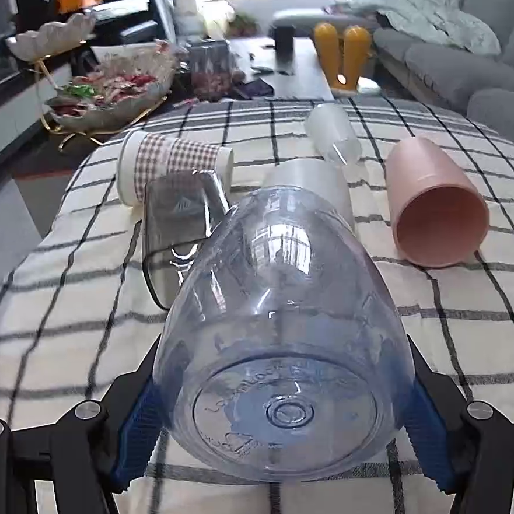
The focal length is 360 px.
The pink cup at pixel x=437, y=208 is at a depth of 26.3 cm.
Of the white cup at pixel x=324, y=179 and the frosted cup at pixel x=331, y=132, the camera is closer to the white cup.
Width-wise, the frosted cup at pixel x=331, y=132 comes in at 4.4 cm.
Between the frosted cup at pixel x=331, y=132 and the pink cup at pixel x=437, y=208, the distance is 14.5 cm.
